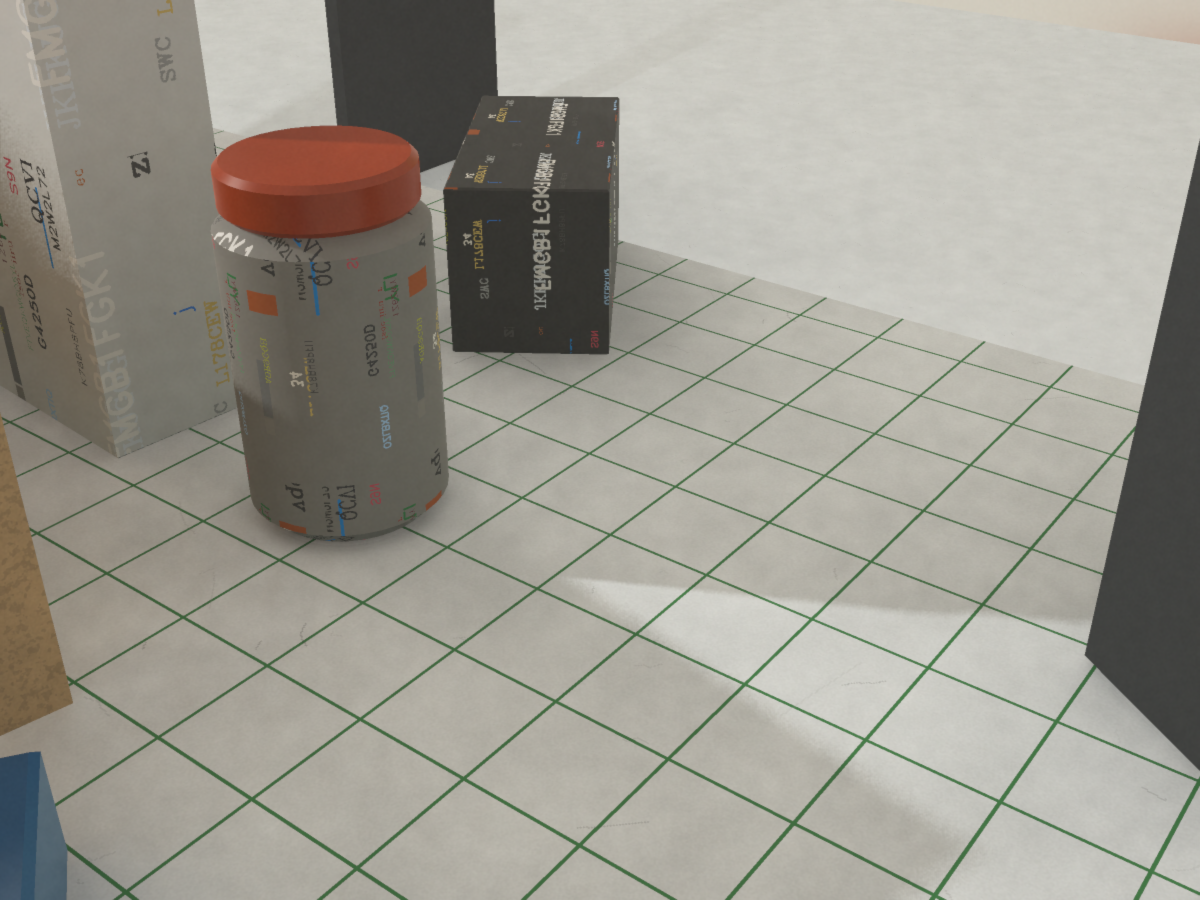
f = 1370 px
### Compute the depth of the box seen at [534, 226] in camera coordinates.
51.2 centimeters

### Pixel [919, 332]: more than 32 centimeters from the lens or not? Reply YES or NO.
YES

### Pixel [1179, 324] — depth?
31.6 centimeters

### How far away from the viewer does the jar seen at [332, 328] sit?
38.3 centimeters

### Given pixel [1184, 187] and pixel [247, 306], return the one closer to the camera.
pixel [247, 306]

